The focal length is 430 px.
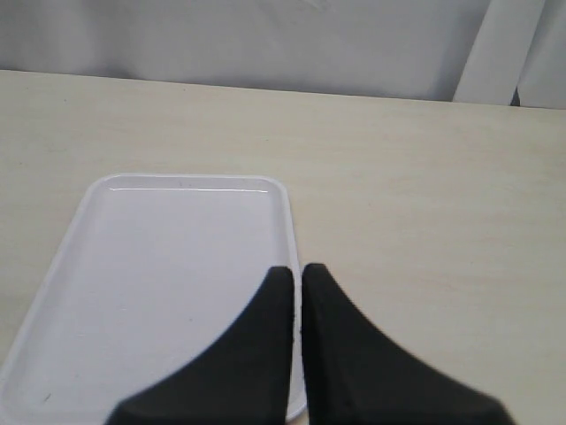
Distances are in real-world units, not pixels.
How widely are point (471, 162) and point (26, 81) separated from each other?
25.27 inches

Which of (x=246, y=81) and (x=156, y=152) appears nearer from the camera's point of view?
(x=156, y=152)

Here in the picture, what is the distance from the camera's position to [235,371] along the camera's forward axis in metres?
0.066

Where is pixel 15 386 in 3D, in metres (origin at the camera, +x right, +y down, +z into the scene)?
(-0.172, 0.124, 0.284)

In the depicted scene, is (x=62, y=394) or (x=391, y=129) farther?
(x=391, y=129)

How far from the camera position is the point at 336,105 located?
66.7 cm

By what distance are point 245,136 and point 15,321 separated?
332 mm

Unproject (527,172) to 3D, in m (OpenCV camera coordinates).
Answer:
(0.309, -0.028, 0.553)

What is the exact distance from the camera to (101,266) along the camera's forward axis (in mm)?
375

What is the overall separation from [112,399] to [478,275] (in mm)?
315

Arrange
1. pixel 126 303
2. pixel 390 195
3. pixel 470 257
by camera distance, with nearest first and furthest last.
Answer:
pixel 126 303 → pixel 470 257 → pixel 390 195

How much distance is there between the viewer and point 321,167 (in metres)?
0.522

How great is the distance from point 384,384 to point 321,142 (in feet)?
1.707

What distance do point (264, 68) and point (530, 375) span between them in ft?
1.777

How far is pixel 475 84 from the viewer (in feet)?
2.210

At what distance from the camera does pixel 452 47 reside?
65.9 cm

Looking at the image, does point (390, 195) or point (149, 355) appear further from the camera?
point (390, 195)

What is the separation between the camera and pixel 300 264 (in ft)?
1.281

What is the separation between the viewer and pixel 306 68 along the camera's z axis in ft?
2.276

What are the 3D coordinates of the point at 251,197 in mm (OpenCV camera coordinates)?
(-32, 2, 467)

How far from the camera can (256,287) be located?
1.213 feet

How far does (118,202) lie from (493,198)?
0.410m

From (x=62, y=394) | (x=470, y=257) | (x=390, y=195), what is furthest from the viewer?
(x=390, y=195)
